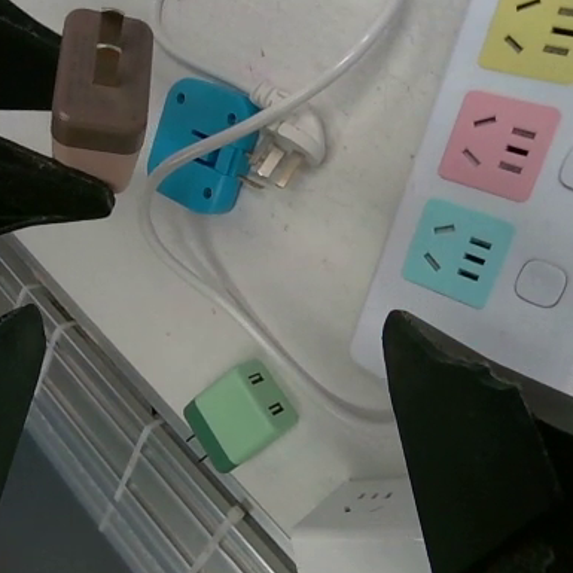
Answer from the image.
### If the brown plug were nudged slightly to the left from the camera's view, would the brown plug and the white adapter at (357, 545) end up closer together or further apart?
further apart

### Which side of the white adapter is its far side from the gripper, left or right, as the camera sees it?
right

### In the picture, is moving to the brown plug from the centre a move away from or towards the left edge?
towards

